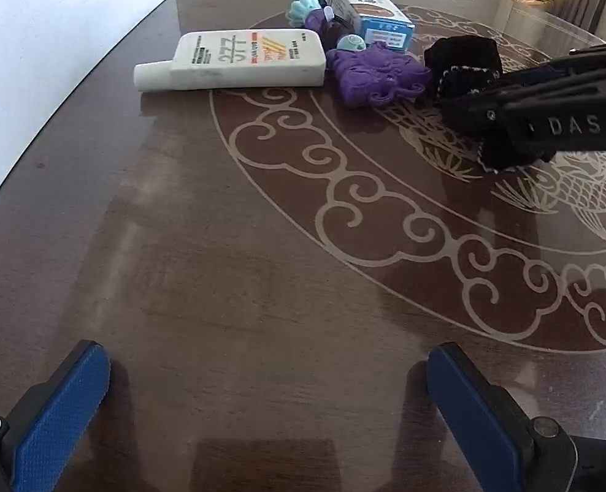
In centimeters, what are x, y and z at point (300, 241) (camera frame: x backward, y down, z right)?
(-14.5, -0.2, -0.1)

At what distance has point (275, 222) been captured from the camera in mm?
149

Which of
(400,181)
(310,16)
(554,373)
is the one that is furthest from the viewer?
(310,16)

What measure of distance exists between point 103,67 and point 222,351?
0.709 feet

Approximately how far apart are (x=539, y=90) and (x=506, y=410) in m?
0.119

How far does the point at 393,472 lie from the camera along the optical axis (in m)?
0.100

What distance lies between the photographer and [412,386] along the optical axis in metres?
0.117

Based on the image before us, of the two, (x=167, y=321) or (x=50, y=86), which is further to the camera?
(x=50, y=86)

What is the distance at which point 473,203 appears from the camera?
0.538 ft

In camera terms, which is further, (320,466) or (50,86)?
(50,86)

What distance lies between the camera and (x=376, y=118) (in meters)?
0.192

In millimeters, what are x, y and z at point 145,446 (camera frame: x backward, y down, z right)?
(-98, 63, -47)

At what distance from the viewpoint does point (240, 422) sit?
0.107 m

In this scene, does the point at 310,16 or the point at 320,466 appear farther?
the point at 310,16

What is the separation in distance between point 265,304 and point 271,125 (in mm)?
96

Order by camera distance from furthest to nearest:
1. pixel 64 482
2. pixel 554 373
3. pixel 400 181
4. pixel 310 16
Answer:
pixel 310 16, pixel 400 181, pixel 554 373, pixel 64 482

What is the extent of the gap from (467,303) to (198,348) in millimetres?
99

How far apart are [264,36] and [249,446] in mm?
217

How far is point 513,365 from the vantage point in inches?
4.78

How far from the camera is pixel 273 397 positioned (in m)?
0.112

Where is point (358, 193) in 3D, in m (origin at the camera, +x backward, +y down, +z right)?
(-0.161, -0.022, 0.024)

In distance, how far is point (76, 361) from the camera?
9.0cm

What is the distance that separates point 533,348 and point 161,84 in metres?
0.226
